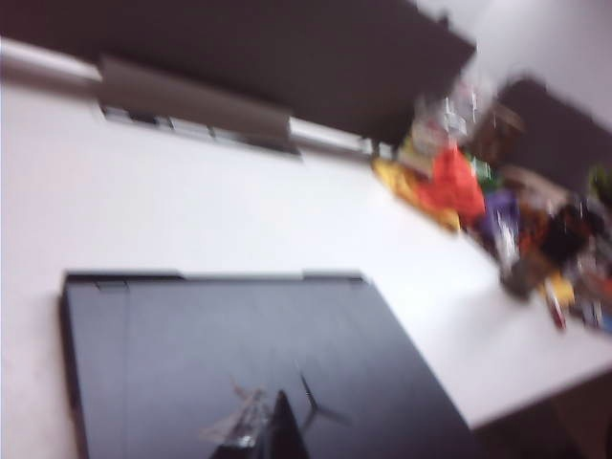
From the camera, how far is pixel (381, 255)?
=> Pixel (381, 255) is at a depth of 0.705 m.
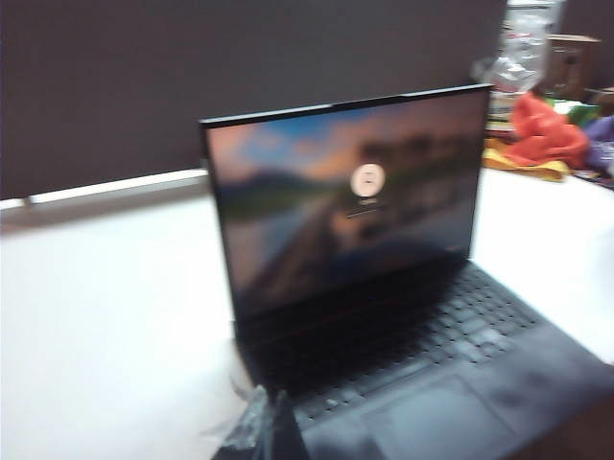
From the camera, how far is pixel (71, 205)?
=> Pixel (71, 205) is at a depth of 0.789 m.
